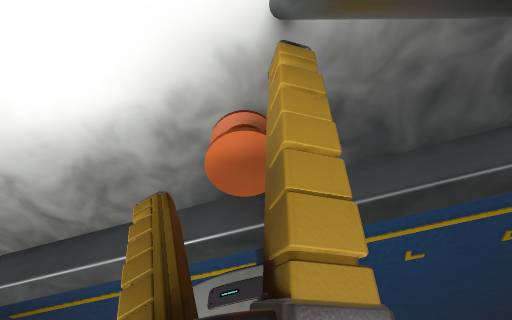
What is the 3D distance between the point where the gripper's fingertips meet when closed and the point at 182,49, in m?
0.117

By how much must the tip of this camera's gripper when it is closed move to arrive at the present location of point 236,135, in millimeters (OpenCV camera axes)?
(-14, -28, 24)

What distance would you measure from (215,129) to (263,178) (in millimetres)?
66

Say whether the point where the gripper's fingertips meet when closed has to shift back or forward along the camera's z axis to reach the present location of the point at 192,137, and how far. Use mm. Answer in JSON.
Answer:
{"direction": "forward", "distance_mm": 73}

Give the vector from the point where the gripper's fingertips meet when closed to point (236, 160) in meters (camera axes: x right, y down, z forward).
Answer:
(-0.015, -0.008, 0.037)

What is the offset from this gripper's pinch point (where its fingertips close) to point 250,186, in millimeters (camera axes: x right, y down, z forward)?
(-3, 15, 53)

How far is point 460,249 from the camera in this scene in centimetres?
189.3

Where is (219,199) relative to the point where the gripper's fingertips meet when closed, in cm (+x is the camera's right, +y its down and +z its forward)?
(-4.2, 3.9, 11.7)

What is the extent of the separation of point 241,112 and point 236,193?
75 millimetres

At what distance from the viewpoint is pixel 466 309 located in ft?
8.616

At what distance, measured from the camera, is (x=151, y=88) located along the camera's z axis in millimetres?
186

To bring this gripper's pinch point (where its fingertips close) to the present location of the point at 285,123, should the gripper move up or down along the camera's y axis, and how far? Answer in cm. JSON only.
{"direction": "up", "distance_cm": 1.9}

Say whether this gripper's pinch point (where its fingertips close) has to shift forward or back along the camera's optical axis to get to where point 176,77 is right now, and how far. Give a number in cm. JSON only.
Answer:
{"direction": "forward", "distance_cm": 4.1}

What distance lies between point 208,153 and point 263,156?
0.147ft

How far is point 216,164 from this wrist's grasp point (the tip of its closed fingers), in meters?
0.050

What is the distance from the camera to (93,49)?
168 mm

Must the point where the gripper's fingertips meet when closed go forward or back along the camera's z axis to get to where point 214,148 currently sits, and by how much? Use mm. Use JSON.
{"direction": "forward", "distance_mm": 30}

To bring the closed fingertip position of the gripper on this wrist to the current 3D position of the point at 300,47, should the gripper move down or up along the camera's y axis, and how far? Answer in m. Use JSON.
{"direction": "up", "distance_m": 0.057}

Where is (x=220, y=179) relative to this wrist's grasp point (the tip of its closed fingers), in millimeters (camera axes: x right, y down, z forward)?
(-30, 8, 47)

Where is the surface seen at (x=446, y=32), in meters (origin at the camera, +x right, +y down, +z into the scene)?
(0.155, -0.104, 0.174)
